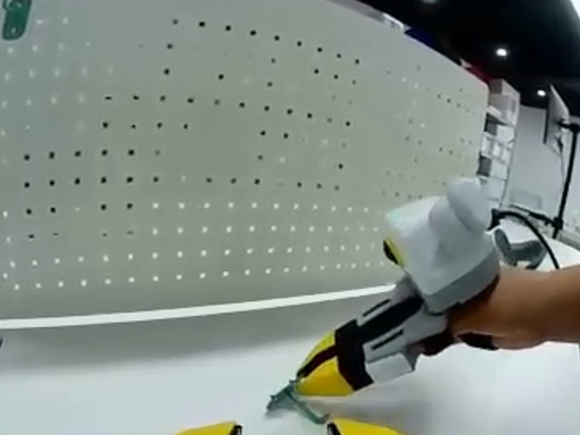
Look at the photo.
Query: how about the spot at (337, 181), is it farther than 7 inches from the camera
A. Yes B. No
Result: A.
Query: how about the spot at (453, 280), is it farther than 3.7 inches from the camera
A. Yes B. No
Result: A.
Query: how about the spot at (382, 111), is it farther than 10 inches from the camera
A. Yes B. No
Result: A.
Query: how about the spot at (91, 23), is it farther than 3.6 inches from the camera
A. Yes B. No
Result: A.
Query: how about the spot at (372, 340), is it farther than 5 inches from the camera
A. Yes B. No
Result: A.
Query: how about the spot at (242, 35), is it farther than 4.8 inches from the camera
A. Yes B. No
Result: A.
